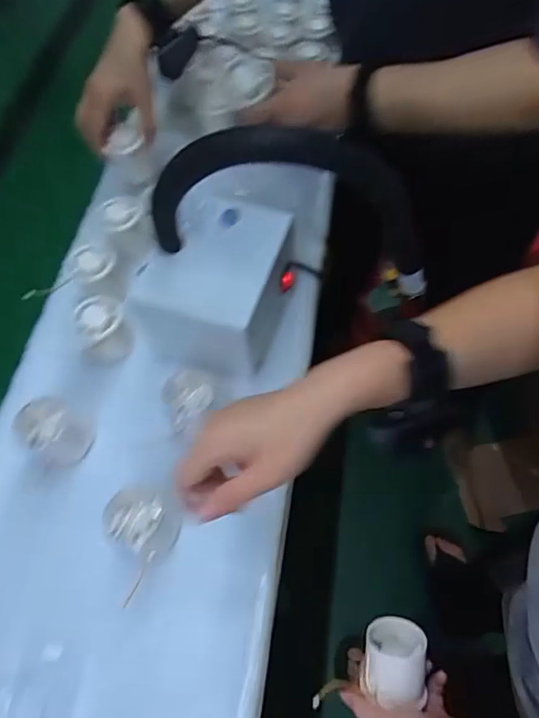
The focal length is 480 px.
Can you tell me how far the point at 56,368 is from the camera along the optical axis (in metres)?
0.521

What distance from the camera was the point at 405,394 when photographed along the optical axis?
0.321 meters

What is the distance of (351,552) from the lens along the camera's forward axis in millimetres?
1167

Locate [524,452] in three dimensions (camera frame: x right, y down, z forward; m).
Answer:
(0.689, 0.256, 1.259)

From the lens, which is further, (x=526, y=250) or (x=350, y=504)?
(x=350, y=504)

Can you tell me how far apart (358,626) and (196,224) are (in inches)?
38.86

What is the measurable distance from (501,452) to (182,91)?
112.4cm

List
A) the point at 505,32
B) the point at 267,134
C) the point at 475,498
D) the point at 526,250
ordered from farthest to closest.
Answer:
the point at 475,498, the point at 526,250, the point at 505,32, the point at 267,134

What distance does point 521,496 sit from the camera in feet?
3.925

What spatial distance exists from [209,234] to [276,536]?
33.1 cm

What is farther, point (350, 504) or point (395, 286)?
point (350, 504)

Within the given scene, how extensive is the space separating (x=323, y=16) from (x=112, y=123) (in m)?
0.411

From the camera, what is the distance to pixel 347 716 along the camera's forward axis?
3.238 feet

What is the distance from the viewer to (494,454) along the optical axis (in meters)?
1.263

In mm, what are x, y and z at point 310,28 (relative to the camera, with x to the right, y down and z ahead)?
(68, -523, 807)

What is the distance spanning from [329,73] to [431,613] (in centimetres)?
112.0

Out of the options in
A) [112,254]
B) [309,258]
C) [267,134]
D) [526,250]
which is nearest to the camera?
[267,134]

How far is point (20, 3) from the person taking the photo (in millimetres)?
989

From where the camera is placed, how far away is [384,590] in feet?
3.684

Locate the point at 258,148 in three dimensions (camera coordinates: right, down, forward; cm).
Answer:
(-0.8, -16.6, 39.6)

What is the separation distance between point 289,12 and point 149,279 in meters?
0.582

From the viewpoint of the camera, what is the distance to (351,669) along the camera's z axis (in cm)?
99.8

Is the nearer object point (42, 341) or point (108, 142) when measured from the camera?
point (42, 341)
